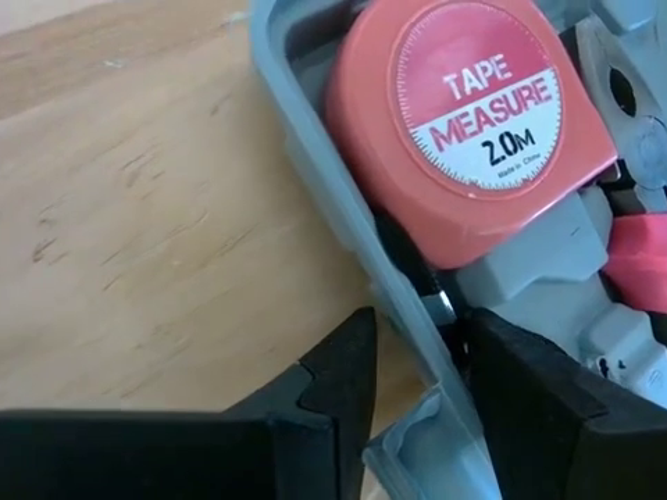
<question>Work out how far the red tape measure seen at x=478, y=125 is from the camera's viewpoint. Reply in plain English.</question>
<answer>Along the camera's viewing axis, the red tape measure seen at x=478, y=125 is 9.0 cm out.</answer>
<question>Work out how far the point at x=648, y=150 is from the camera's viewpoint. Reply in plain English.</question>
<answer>Along the camera's viewing axis, the point at x=648, y=150 is 12.1 cm out.</answer>
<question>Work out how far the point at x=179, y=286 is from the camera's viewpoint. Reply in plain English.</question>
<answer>Along the camera's viewing axis, the point at x=179, y=286 is 10.1 cm out.</answer>
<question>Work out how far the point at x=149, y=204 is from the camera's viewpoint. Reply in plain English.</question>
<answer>Along the camera's viewing axis, the point at x=149, y=204 is 10.0 cm out.</answer>
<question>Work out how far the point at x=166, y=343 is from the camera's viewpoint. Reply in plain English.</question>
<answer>Along the camera's viewing axis, the point at x=166, y=343 is 10.0 cm out.</answer>
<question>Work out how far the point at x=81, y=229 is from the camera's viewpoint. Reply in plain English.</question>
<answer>Along the camera's viewing axis, the point at x=81, y=229 is 9.7 cm out.</answer>
